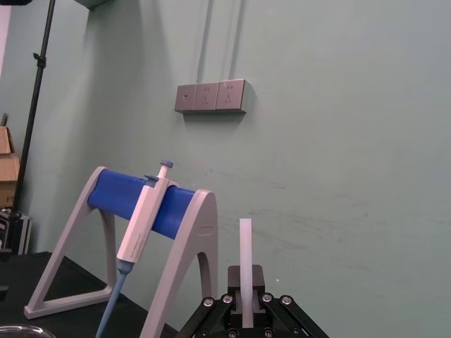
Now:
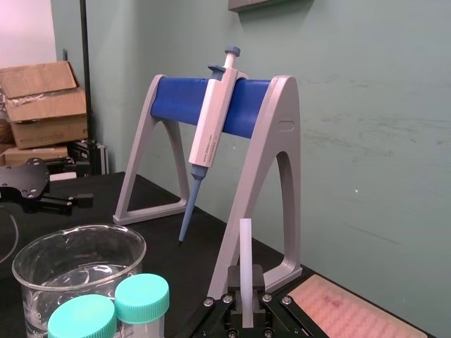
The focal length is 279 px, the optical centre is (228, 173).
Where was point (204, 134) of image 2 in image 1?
[134, 233]
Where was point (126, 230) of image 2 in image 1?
[40, 331]
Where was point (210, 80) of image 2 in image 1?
[144, 186]
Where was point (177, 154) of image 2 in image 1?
[109, 240]
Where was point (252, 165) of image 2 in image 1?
[173, 264]
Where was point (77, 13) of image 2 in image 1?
[28, 84]
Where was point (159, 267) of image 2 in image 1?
out of view
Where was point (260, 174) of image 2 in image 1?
[179, 273]
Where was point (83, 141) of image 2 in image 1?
[4, 210]
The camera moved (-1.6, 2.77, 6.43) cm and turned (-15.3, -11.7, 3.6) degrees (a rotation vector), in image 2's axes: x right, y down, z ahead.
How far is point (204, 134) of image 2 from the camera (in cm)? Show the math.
Same point in image 1: (134, 233)
Lens distortion: small
With the camera's turn undone = (134, 233) rotated by (15.3, 11.7, -3.6) degrees = (197, 160)
Disparity in y = 160 - 134 = 26 px
Pixels from centre = 160 - 173 = -13 px
Depth = (focal length * move down - pixels from centre * move ahead) / disparity = (279 * 2.77 - (-13) * 6.43) / 26 = (772.83 - (-83.59)) / 26 = 856.42 / 26 = 32.9 cm
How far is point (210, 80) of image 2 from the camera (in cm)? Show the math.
Same point in image 1: (144, 186)
Lens distortion: small
With the camera's turn undone = (144, 186) rotated by (15.3, 11.7, -3.6) degrees = (201, 115)
Disparity in y = 115 - 80 = 35 px
Pixels from centre = 115 - 173 = -58 px
Depth = (focal length * move down - pixels from centre * move ahead) / disparity = (279 * 2.77 - (-58) * 6.43) / 35 = (772.83 - (-372.94)) / 35 = 1145.77 / 35 = 32.7 cm
